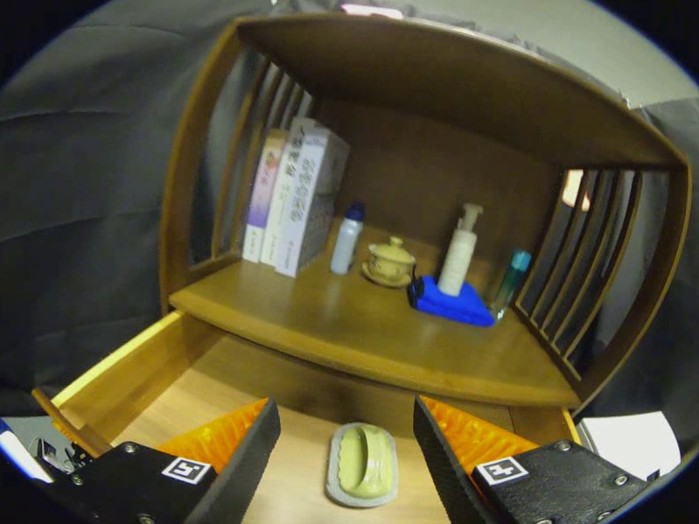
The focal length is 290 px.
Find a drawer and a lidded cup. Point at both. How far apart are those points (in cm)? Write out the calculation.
Drawer: at (189, 374), depth ≈ 31.4 cm
Lidded cup: at (389, 262), depth ≈ 45.0 cm
Gap in the image plane ≈ 32.3 cm
Depth gap = 45.0 - 31.4 = 13.6 cm
Total distance = sqrt(gap in the image plane^2 + depth gap^2) = sqrt(32.3^2 + 13.6^2) = 35.0 cm
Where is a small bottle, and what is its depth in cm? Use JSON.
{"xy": [346, 238], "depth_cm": 44.7}
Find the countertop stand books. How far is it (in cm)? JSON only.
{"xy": [295, 196], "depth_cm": 37.8}
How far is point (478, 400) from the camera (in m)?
0.249
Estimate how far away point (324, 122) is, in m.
0.497
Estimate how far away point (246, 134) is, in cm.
31.1
